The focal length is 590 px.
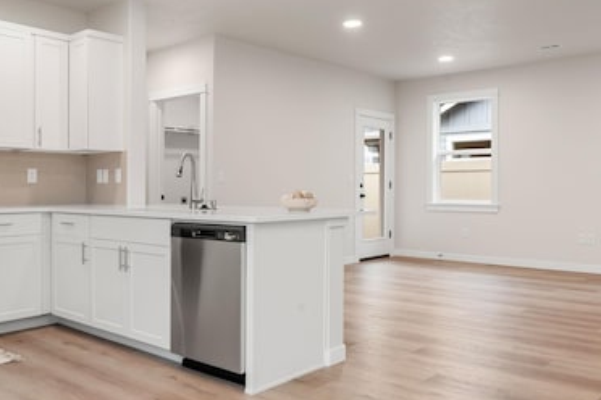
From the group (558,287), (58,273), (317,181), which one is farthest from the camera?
(317,181)

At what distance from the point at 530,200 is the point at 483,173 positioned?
31.1 inches

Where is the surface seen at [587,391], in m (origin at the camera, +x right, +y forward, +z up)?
(1.45, 2.96, -0.96)

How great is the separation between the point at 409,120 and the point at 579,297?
392cm

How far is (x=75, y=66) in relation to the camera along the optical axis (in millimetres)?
4634

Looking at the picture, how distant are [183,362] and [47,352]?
966mm

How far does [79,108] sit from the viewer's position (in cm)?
460

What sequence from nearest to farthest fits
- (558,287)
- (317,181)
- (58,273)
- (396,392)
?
1. (396,392)
2. (58,273)
3. (558,287)
4. (317,181)

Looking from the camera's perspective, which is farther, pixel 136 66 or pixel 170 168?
pixel 170 168

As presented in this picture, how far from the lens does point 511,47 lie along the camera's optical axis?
6.63 meters

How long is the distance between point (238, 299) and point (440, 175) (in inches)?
239

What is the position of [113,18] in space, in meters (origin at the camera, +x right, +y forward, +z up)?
(-1.57, 4.93, 1.53)

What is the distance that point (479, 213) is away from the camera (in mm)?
7965

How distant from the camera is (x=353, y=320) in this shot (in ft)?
14.7

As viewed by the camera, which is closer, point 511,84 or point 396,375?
point 396,375

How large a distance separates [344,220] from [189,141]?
482 centimetres

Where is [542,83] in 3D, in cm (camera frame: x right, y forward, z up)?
(306, 739, 148)

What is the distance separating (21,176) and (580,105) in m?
6.19

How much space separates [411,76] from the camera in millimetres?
8352

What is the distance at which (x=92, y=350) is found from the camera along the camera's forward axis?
367cm

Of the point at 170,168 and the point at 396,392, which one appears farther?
the point at 170,168

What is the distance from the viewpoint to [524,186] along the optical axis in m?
7.56

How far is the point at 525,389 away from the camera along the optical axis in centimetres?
298
